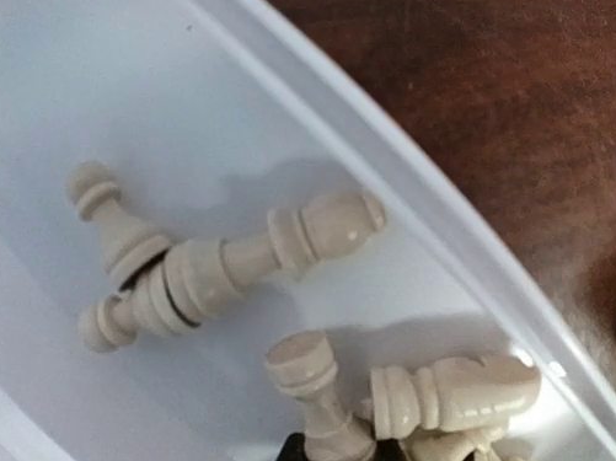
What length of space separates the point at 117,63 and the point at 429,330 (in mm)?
94

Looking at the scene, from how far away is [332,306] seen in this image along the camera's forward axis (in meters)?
0.091

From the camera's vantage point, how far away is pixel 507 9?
0.075 metres

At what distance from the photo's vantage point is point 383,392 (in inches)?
3.33

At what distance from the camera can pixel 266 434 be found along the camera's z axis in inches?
3.92

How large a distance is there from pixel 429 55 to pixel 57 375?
0.422ft

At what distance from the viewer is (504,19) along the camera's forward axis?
7.6 cm

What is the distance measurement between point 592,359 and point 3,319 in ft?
0.553

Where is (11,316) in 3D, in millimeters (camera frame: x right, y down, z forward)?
(-88, 25, 100)

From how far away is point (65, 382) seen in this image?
10.2cm

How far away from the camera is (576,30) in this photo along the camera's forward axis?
74 millimetres

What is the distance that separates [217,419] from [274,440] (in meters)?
0.016

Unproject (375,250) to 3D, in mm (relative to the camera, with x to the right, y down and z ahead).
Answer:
(14, 4, 88)

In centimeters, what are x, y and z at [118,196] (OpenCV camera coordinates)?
(-4.4, -0.8, 8.9)

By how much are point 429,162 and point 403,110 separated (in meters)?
0.012

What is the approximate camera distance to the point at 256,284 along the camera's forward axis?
0.299 feet

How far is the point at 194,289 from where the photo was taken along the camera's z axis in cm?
8.3

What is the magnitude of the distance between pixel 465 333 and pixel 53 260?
0.343ft
